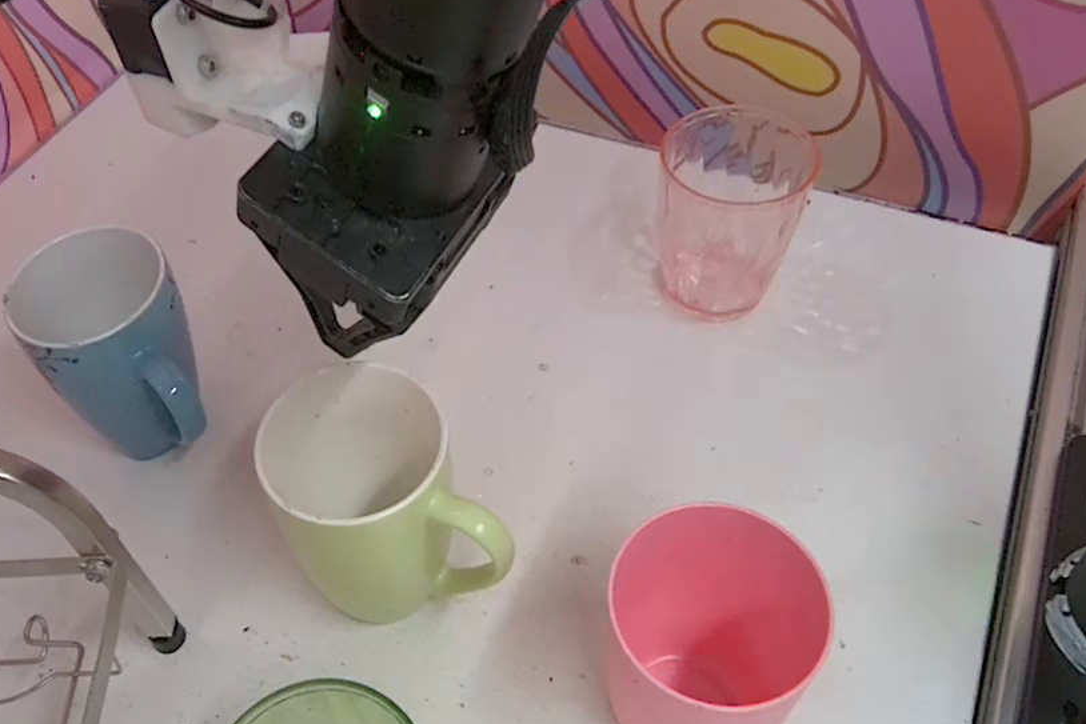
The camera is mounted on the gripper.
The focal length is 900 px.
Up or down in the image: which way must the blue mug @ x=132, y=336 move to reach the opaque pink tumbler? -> Down
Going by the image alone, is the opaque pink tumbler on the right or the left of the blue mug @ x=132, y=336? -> Right
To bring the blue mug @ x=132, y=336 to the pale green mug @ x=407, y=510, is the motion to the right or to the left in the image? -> Right
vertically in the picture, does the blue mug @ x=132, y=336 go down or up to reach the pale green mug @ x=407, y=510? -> Down
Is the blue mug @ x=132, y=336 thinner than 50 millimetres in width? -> No
